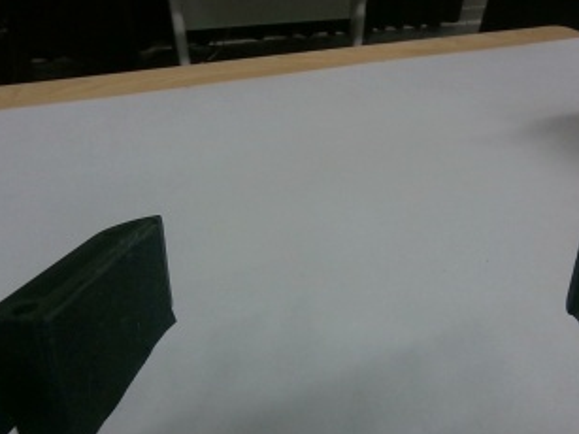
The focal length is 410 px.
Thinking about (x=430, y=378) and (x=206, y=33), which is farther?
(x=206, y=33)

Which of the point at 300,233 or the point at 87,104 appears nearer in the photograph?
the point at 300,233

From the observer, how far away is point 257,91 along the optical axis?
0.364 m

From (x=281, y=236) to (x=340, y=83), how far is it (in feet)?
0.684

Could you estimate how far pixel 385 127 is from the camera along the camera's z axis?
1.049ft

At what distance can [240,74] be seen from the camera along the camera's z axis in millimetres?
435

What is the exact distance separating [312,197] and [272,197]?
24 millimetres

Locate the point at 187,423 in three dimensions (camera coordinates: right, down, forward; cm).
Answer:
(-3.7, 7.6, 15.5)

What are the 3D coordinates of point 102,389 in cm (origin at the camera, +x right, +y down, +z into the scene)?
(-3.0, 2.8, 7.0)

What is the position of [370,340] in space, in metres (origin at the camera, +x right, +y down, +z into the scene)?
(0.036, 0.055, 0.179)

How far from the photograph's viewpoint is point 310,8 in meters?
1.715

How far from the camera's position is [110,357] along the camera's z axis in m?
0.072

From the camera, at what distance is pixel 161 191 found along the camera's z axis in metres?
0.258

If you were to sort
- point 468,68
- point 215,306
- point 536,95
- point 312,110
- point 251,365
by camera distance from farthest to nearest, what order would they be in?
1. point 468,68
2. point 536,95
3. point 312,110
4. point 215,306
5. point 251,365

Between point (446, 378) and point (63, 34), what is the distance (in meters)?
1.837

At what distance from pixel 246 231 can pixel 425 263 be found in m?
0.099

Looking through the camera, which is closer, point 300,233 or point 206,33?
point 300,233

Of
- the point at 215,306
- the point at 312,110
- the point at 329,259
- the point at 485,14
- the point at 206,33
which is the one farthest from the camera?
the point at 206,33

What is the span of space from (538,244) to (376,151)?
0.405 feet

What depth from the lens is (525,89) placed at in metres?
0.377

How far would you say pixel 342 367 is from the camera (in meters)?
0.170

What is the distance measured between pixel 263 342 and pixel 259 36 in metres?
2.123

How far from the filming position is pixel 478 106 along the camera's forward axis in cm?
34.8
